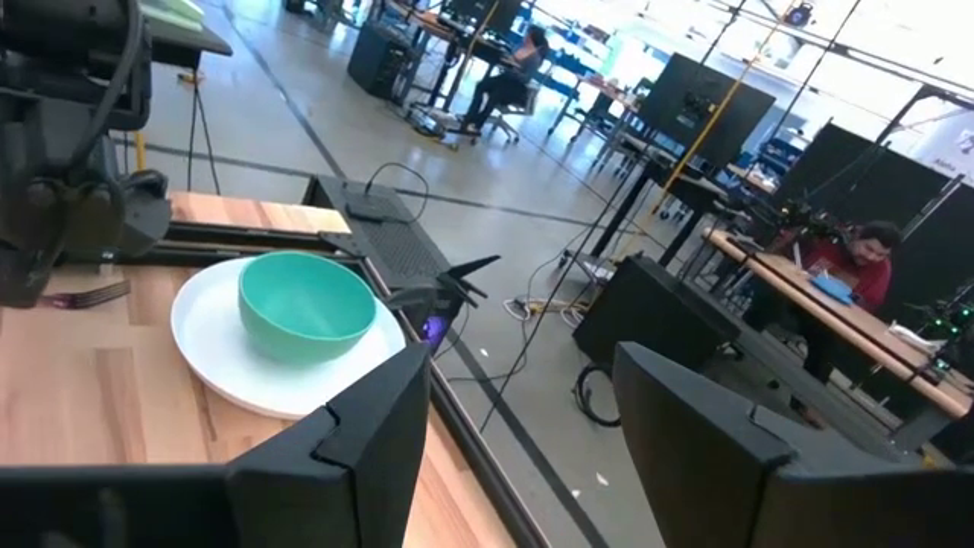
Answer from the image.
Question: Which side of the image centre has room free of the bowl at pixel column 306, row 302, right or left?
Answer: right

Question: If this photo were flipped top to bottom, which half would the bowl at pixel column 306, row 302 appear in, right or left?
Answer: left

